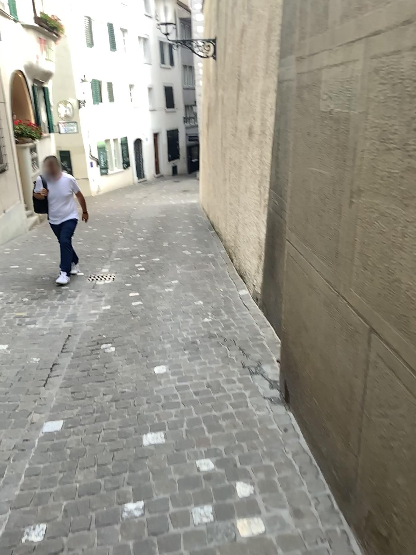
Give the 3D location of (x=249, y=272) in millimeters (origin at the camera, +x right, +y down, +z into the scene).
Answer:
(420, -51, 4857)

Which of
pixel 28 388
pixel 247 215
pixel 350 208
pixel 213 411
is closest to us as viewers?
pixel 350 208

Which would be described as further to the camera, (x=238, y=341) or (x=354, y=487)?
(x=238, y=341)

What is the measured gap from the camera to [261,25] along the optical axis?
13.6 feet

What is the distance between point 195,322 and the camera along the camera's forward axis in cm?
427

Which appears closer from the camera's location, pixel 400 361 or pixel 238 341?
pixel 400 361

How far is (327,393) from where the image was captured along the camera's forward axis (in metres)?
2.07

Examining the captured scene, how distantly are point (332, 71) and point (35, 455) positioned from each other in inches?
89.7

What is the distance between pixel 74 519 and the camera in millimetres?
2047

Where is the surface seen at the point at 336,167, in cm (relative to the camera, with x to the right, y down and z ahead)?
(49, -42, 183)

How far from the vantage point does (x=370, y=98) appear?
1.50 m

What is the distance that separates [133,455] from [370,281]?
1.53 meters

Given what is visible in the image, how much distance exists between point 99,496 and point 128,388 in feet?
3.33

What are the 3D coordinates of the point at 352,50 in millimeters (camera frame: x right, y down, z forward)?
(490, -768, 1624)

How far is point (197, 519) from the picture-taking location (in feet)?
6.51

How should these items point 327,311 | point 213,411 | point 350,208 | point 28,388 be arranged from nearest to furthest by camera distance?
point 350,208
point 327,311
point 213,411
point 28,388

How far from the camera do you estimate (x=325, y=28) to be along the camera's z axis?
187 cm

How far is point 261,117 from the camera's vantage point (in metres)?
4.21

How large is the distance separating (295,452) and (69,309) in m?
3.23

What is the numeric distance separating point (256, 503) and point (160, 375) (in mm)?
1386

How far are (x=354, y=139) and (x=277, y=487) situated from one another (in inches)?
58.3

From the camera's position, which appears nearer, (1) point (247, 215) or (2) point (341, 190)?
(2) point (341, 190)

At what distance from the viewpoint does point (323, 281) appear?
2.07 m
